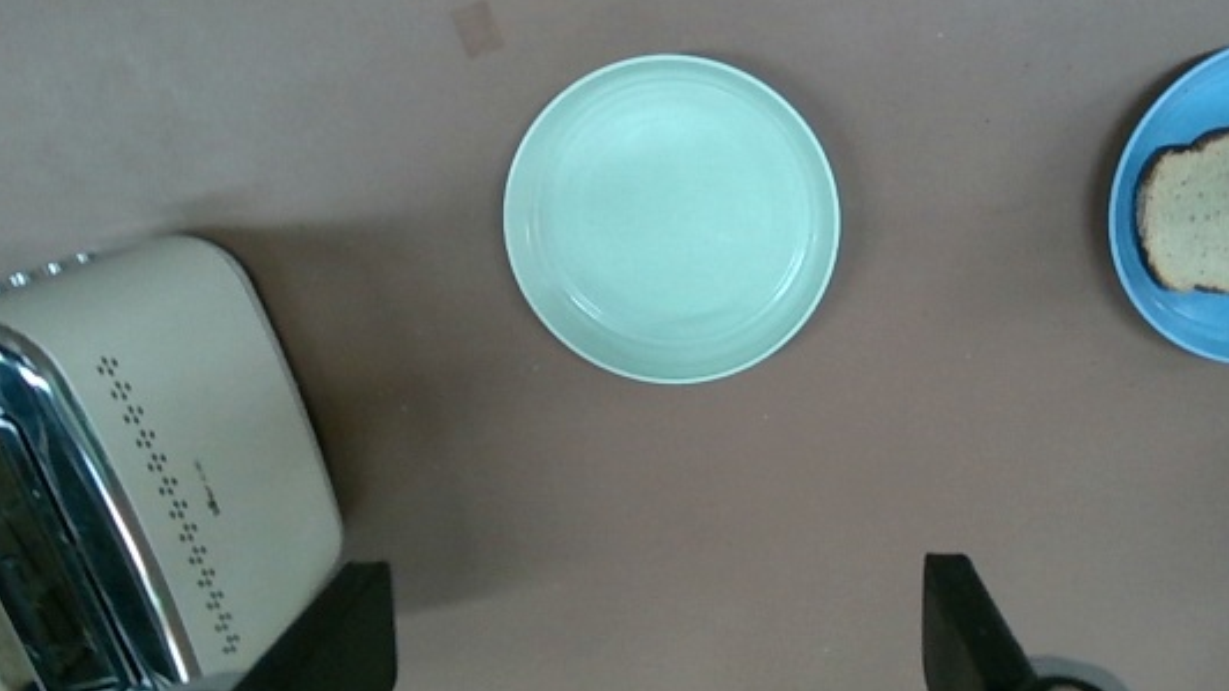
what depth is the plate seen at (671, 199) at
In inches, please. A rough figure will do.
21
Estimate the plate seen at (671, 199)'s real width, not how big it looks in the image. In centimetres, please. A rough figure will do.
20
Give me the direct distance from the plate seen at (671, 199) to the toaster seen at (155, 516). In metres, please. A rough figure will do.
0.31
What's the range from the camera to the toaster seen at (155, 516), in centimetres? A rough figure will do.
43
